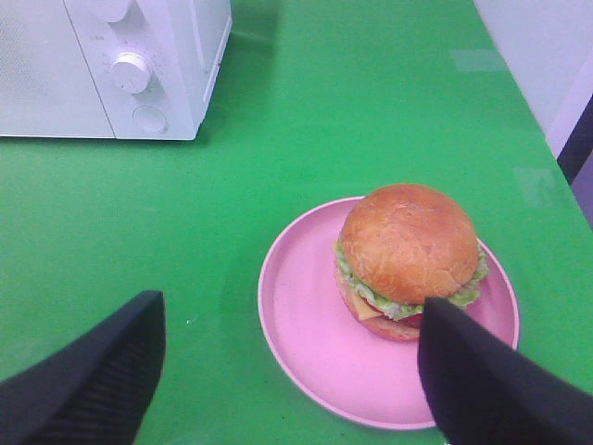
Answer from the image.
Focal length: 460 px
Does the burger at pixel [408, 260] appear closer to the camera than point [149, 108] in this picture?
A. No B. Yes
B
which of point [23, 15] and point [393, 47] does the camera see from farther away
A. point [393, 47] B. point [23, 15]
A
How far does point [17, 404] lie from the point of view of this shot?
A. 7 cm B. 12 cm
A
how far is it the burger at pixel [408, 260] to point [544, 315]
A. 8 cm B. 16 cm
B
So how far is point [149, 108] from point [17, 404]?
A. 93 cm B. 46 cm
B
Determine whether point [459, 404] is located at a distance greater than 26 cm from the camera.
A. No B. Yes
A
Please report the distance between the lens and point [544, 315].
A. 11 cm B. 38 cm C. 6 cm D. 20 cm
B
